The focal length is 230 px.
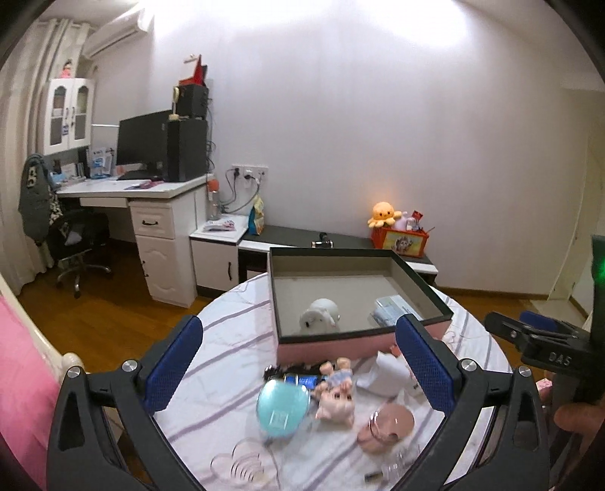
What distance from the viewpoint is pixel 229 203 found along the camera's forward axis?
4.989 feet

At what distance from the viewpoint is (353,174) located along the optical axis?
1386 millimetres

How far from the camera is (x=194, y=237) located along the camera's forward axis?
1238 mm

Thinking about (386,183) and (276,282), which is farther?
(386,183)

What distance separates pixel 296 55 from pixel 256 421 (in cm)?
164.5

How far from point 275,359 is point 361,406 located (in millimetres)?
129

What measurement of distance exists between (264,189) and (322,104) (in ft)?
2.197

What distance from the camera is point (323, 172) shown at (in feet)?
4.586

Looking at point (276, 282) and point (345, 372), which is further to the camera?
point (276, 282)

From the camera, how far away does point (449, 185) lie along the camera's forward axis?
1326mm

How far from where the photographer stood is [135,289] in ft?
4.398

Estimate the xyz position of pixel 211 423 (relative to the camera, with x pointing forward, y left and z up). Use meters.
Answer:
(0.186, 0.091, -0.189)

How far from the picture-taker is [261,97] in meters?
1.220

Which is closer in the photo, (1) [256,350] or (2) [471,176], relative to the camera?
(1) [256,350]

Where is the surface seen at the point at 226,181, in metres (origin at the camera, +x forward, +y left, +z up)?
(1.462, 0.467, 0.445)

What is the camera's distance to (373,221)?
53.19 inches

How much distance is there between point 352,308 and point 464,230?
159.3 cm

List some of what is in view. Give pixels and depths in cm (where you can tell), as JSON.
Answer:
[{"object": "white round-headed figurine", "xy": [319, 315], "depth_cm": 29.8}, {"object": "small pig doll", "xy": [336, 393], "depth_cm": 21.6}, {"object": "teal round compact", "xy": [281, 410], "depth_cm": 19.1}, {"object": "clear dental flosser case", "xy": [393, 308]}]
